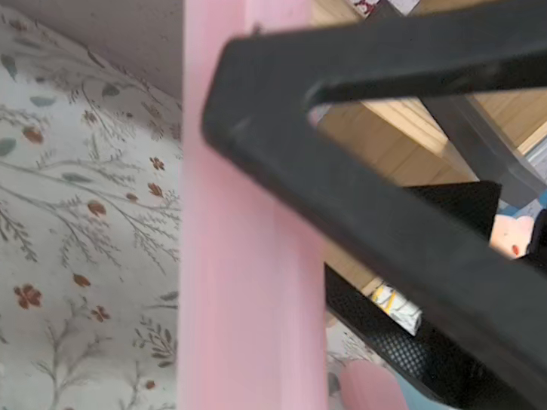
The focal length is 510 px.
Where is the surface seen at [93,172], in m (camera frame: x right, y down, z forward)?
(-0.138, -0.021, 0.414)

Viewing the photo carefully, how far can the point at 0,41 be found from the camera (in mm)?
449

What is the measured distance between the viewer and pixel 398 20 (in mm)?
76

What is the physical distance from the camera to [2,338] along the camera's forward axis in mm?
281

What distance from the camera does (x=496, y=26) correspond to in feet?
0.237

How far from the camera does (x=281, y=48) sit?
7.9 cm

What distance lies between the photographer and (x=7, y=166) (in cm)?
36.3

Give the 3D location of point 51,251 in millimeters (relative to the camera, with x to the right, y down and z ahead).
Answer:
(-141, 30, 340)

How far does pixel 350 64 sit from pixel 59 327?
0.922ft

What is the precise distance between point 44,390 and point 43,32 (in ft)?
1.108

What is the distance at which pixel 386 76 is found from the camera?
0.243 feet

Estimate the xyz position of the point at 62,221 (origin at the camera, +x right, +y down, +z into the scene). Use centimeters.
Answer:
(-14.2, 1.2, 36.2)

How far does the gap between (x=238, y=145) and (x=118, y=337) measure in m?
0.280

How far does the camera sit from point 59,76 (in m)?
0.467

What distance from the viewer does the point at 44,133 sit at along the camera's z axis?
1.340ft
